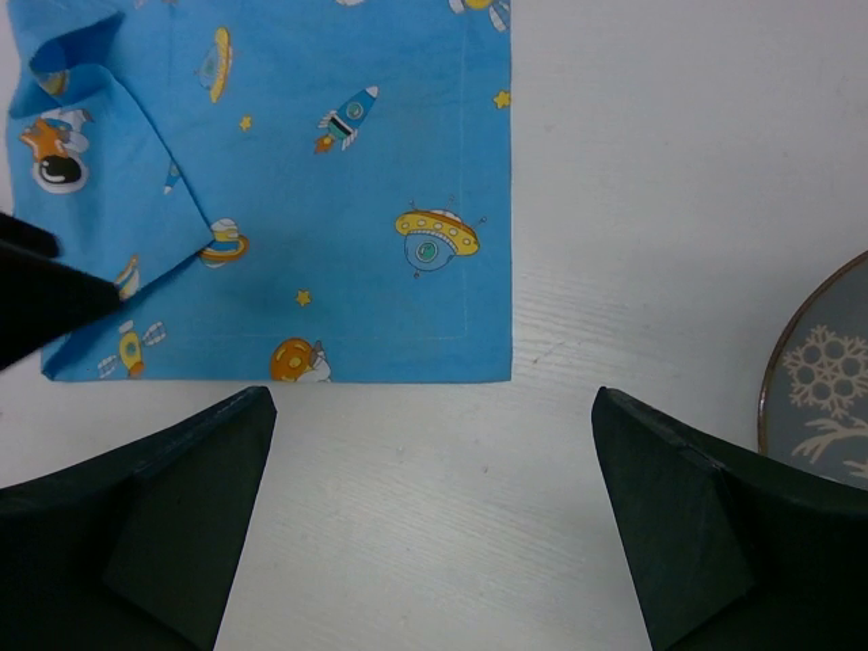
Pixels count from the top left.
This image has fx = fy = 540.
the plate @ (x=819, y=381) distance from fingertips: 0.21m
